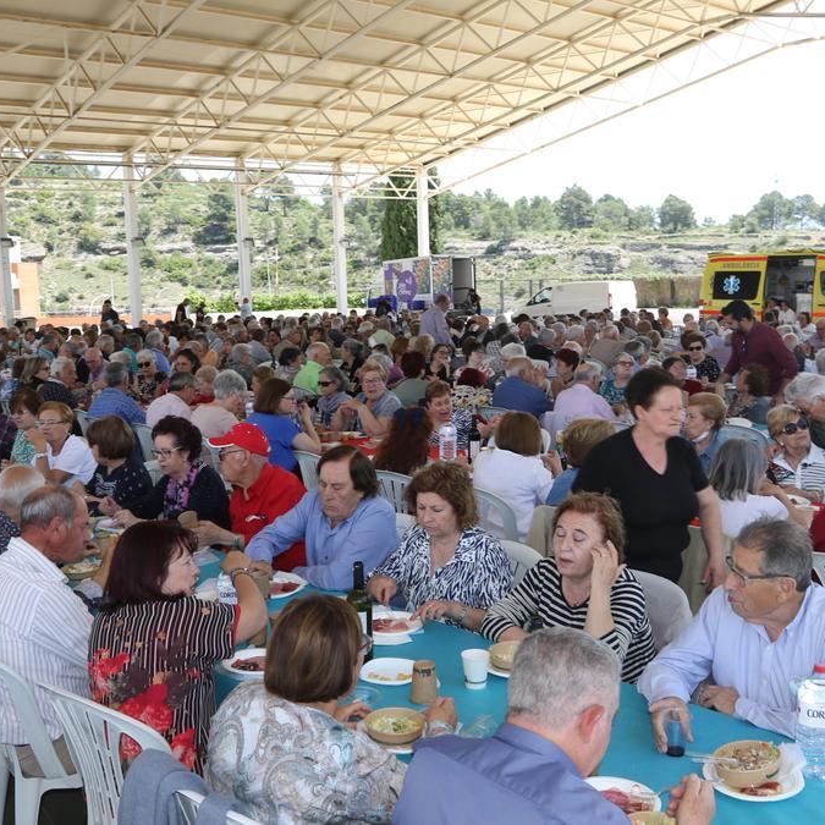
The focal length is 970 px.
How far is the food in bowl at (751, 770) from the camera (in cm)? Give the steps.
Opposite edges: (711, 762), (781, 762)
Actual span ≈ 14.4 cm
Apparent span = 781 − 711 = 70 px
Distance = focal length × actual span / apparent span = 970 × 14.4 / 70 = 199.5 cm
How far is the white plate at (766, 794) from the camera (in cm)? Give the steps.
Opposite edges: (704, 778), (805, 783)
Actual span ≈ 20.3 cm
Apparent span = √((805 − 704)² + (783 − 778)²) = 101 px
Distance = focal length × actual span / apparent span = 970 × 20.3 / 101 = 195.0 cm
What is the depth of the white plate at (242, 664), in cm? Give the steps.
Opposite edges: (219, 667), (264, 667)
Actual span ≈ 12.5 cm
Apparent span = 264 − 219 = 45 px
Distance = focal length × actual span / apparent span = 970 × 12.5 / 45 = 269.4 cm
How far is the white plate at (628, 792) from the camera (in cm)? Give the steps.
Opposite edges: (586, 781), (661, 806)
Actual span ≈ 15.9 cm
Apparent span = √((661 − 586)² + (806 − 781)²) = 79 px
Distance = focal length × actual span / apparent span = 970 × 15.9 / 79 = 195.2 cm
